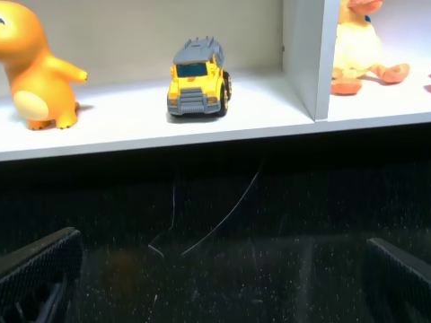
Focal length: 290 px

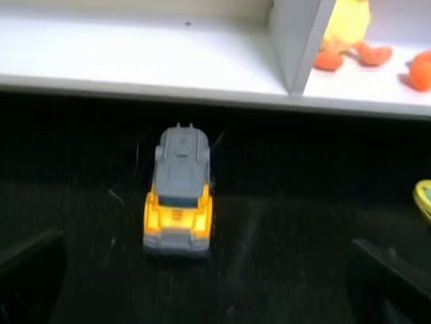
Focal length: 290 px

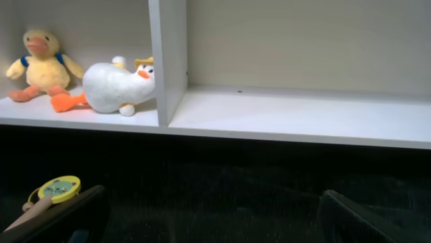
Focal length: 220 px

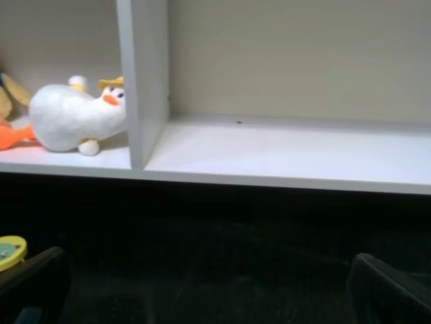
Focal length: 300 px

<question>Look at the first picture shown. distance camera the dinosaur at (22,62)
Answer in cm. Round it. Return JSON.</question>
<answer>{"estimate_cm": 29}</answer>
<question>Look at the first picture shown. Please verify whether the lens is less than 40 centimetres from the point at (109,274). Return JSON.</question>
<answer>{"estimate": true}</answer>
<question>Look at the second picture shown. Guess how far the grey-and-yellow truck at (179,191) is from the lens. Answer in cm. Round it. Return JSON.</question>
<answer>{"estimate_cm": 23}</answer>
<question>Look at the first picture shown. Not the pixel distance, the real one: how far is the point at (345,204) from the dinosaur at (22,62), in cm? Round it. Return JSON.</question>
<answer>{"estimate_cm": 37}</answer>
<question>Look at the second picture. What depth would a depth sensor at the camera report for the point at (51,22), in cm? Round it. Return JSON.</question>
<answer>{"estimate_cm": 36}</answer>
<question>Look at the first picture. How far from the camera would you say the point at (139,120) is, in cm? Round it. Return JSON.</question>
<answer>{"estimate_cm": 33}</answer>
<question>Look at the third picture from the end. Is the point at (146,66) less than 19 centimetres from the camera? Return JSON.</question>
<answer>{"estimate": false}</answer>
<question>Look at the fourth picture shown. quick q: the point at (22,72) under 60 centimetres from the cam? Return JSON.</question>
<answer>{"estimate": true}</answer>
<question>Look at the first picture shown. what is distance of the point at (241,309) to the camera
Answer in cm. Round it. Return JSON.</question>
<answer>{"estimate_cm": 23}</answer>
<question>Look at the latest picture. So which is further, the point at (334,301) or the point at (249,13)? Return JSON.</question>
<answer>{"estimate": "point at (249,13)"}</answer>
